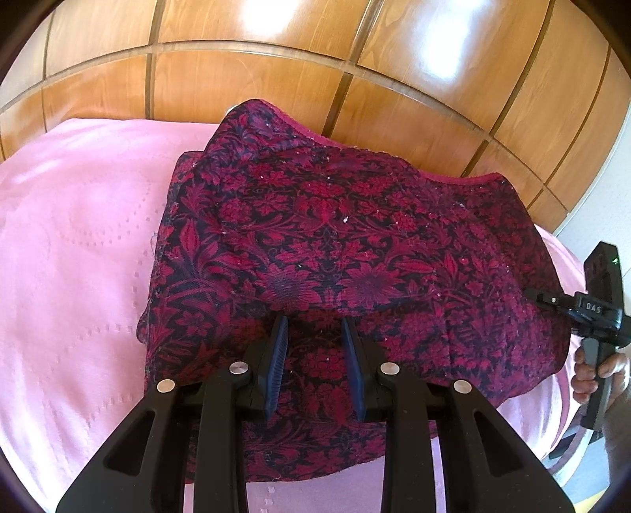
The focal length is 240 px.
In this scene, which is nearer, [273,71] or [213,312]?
[213,312]

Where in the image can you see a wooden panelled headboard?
[316, 59]

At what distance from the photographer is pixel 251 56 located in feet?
1.068

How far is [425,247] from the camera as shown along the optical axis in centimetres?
15.5

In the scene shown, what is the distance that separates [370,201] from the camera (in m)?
0.168

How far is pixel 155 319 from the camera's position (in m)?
0.090

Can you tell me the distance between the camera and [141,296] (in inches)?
5.42

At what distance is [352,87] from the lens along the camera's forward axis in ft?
1.295

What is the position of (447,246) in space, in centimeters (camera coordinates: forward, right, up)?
(16.2, 9.8, 1.0)

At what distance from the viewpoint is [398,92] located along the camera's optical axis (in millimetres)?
400

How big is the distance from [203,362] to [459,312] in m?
0.146

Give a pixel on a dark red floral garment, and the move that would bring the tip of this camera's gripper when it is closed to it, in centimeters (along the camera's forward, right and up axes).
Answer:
(335,253), offset (0.7, 1.2, 3.9)

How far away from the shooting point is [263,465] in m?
0.077

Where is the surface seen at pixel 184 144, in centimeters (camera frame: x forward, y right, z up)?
(28.5, -18.8, 16.5)

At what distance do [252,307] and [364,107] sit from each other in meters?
0.485

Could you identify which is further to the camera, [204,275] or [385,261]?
[385,261]

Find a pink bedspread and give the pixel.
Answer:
(79,257)

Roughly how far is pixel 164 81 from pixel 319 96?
1.079 feet

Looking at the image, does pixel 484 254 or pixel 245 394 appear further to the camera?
pixel 484 254

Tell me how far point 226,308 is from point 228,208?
62 millimetres
